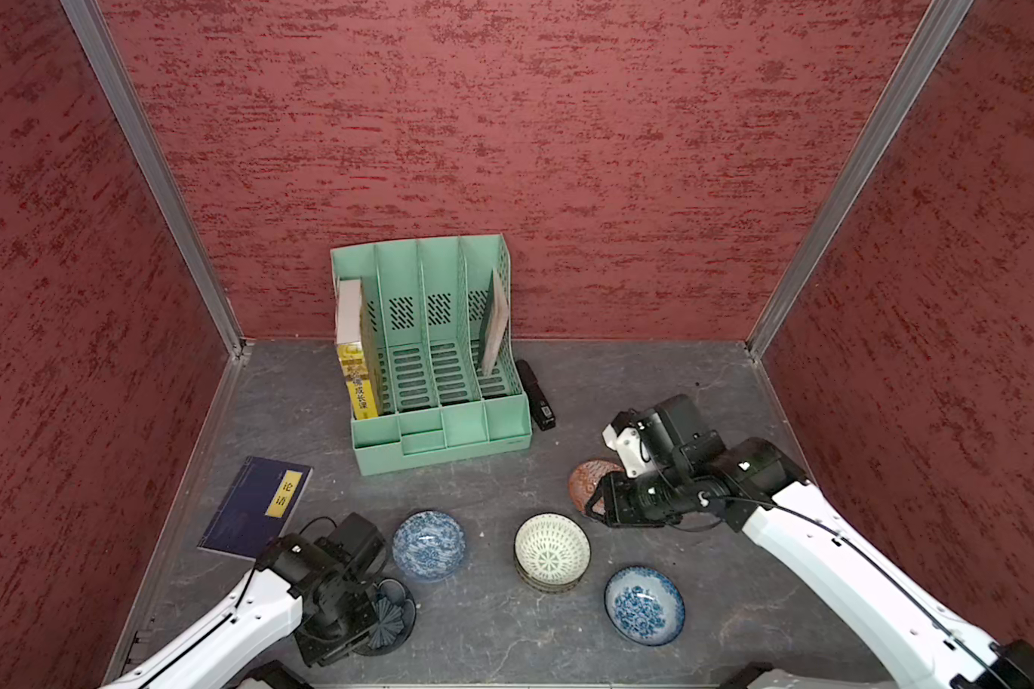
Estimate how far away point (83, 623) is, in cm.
79.5
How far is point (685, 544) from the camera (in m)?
0.94
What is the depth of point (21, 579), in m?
0.68
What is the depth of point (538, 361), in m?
1.21
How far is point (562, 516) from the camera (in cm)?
86.9
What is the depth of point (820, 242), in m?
1.04
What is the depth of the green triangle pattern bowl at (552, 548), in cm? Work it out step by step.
Real span ≈ 11.4 cm
Edges: (525, 521), (578, 574)
Span in pixels = √((578 − 525)² + (574 − 521)²) = 75 px
Focal length ≈ 550 px
Depth = focal length × real span ÷ span in pixels = 550 × 11.4 ÷ 75 = 83.6 cm
